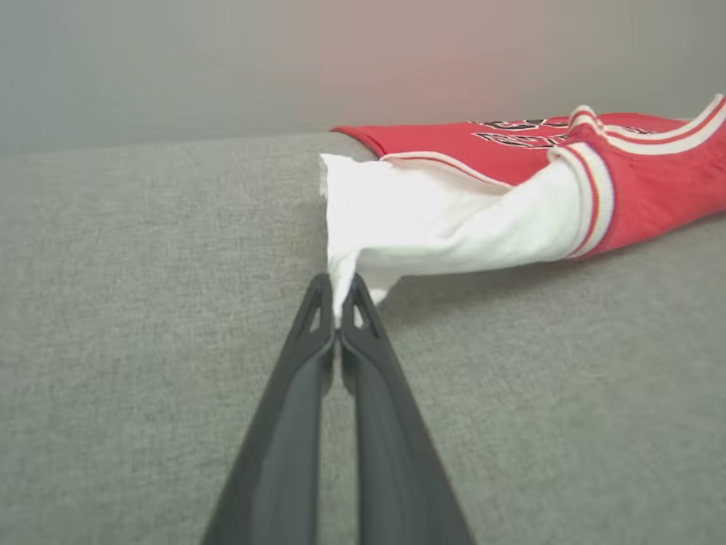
Prompt: Estimate the camera's range to the spot at (401, 79). (in millimeters) Roughly is fine.
Response: 475 millimetres

Prompt: the depth at the spot at (17, 171), in millimeters? Roughly is fine.
Response: 196 millimetres

Prompt: The spot at (674, 82) and the spot at (704, 48): distance, in millimeters? Roughly is fine.
Response: 54 millimetres

Prompt: Compute the depth of the spot at (674, 82) in camera coordinates. (in millimeters) Roughly is fine.
Response: 586 millimetres

